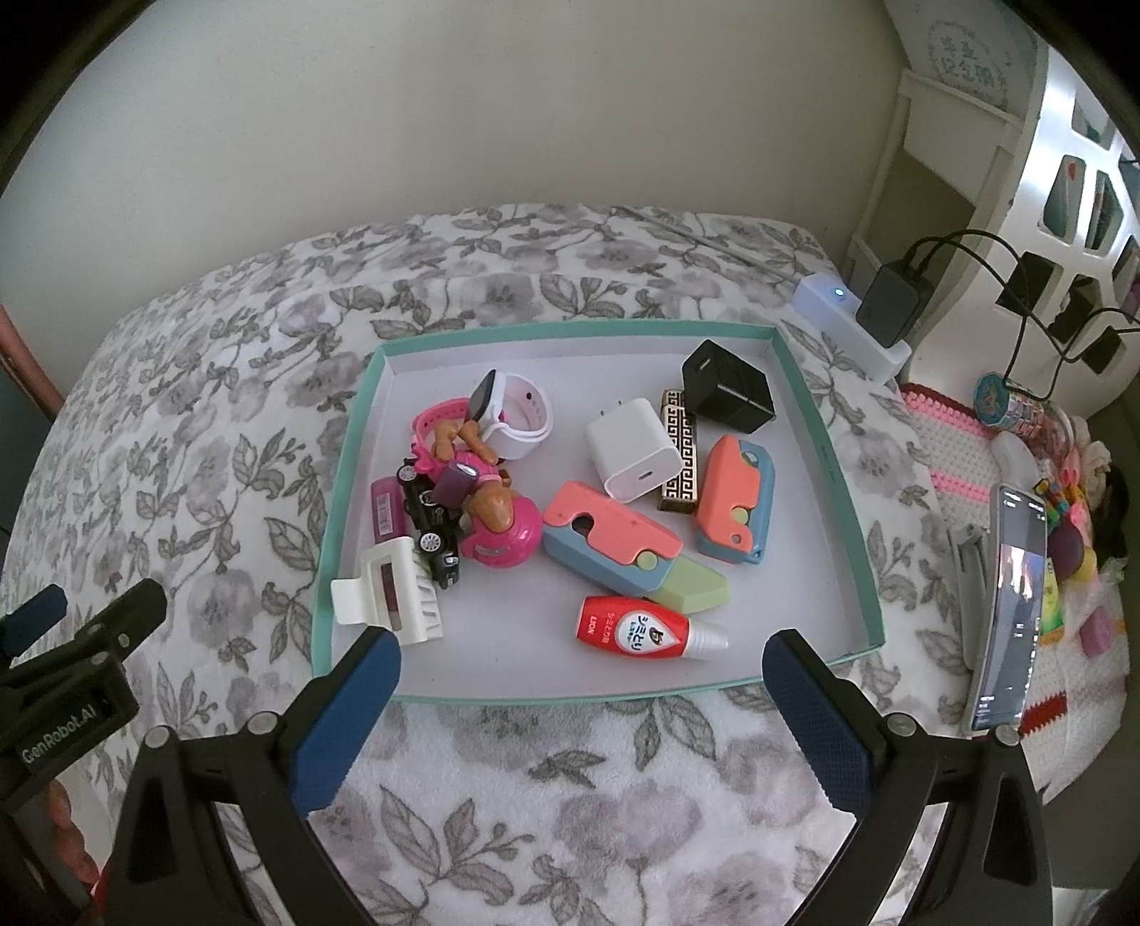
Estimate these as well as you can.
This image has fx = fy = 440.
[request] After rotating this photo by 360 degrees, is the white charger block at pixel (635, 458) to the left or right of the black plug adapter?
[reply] left
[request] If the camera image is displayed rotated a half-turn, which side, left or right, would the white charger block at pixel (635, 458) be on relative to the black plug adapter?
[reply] right
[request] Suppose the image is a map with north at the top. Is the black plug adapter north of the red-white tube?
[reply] yes
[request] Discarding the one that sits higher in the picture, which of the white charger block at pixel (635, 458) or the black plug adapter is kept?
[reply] the white charger block
